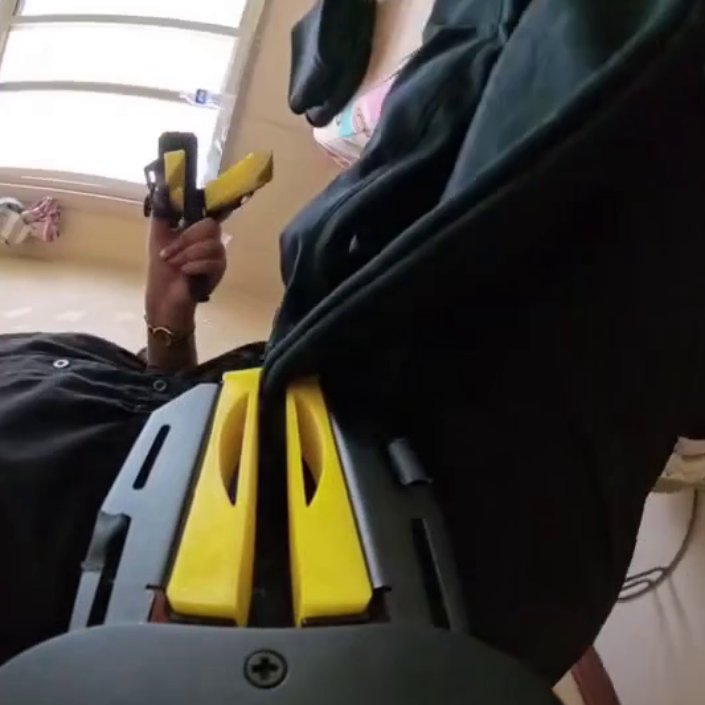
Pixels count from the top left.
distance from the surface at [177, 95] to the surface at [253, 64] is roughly 0.39m
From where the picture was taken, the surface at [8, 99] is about 1.05m away.
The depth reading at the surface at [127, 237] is 1.39m.
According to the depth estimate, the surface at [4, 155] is 1.16m from the camera.
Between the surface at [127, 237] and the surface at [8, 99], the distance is 1.07m.
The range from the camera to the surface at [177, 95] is 1.32m.
